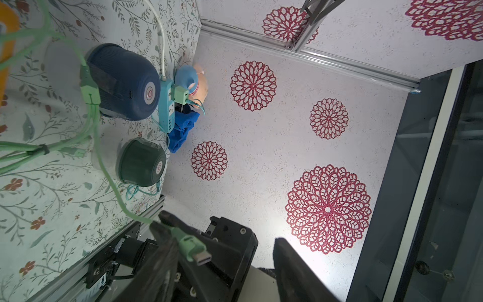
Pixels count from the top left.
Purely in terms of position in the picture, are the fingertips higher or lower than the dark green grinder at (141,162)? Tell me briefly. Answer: The fingertips are lower in the picture.
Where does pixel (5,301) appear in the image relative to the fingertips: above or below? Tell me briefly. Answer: Pixel (5,301) appears below the fingertips in the image.
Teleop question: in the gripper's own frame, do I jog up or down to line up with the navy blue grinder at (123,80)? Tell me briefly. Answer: It's up in the gripper's frame.
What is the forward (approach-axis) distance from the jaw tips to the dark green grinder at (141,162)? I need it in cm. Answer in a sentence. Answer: Projected onto the approach axis, the distance from the fingertips to the dark green grinder at (141,162) comes to 19.7 centimeters.
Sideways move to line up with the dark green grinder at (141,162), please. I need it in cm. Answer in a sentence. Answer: To line the gripper up with the dark green grinder at (141,162), it needs to move 15.7 centimeters to the left.
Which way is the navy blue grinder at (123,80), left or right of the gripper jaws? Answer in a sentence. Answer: Relative to the end effector, the navy blue grinder at (123,80) falls on the left.
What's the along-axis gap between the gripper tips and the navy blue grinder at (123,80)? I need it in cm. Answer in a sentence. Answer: Counting only the direction the gripper points, the navy blue grinder at (123,80) is ahead of the jaw tips by 14.7 centimeters.
